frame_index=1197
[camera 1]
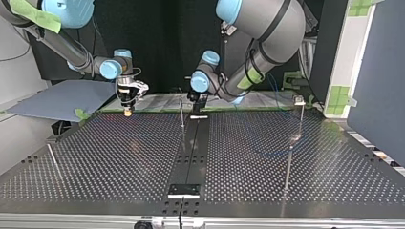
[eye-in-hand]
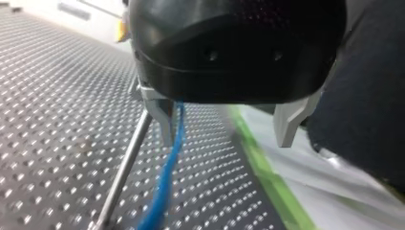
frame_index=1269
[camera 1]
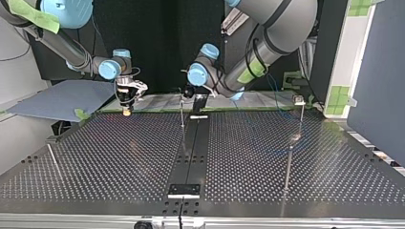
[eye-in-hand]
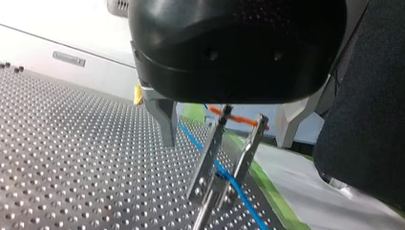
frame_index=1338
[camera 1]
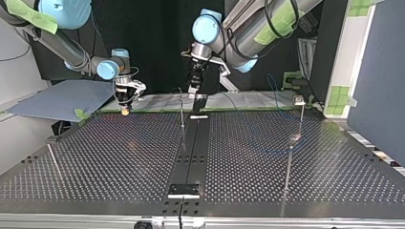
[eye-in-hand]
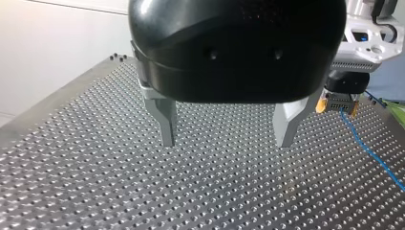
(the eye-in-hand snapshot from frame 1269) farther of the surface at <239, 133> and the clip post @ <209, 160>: The surface at <239, 133>
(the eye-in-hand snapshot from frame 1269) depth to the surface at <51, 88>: 0.645 m
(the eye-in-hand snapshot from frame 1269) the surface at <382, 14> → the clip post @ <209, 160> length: 0.772 m
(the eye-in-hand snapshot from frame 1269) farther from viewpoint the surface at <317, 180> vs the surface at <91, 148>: The surface at <317, 180>
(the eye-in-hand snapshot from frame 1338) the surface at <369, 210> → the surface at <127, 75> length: 0.627 m
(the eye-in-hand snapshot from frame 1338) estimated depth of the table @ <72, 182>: 0.422 m
